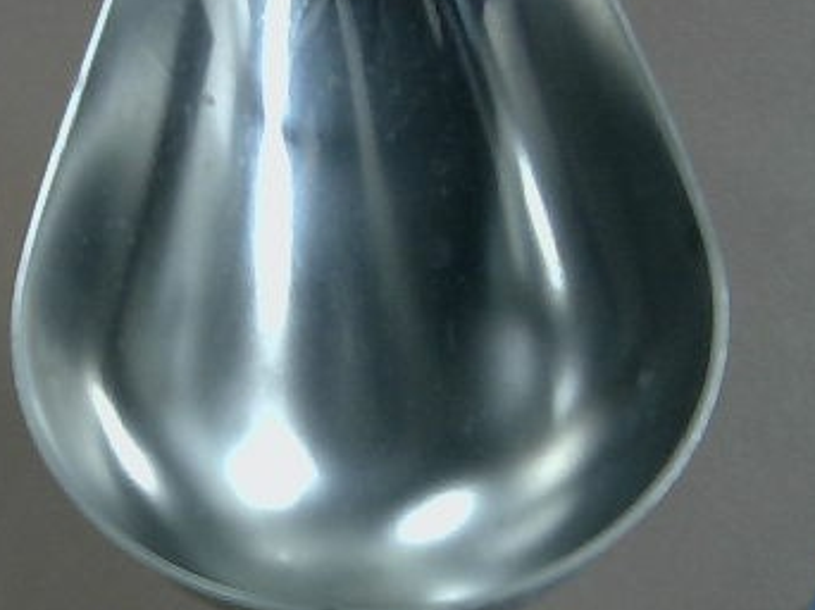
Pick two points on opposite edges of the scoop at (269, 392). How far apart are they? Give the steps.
True span ≈ 8.9 cm
Opposite edges: (25, 409), (721, 363)
Apparent span = sqrt((721 - 25)^2 + (409 - 363)^2) = 698 px
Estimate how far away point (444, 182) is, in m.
0.166
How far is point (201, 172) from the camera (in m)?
0.167
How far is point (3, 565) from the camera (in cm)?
27.0
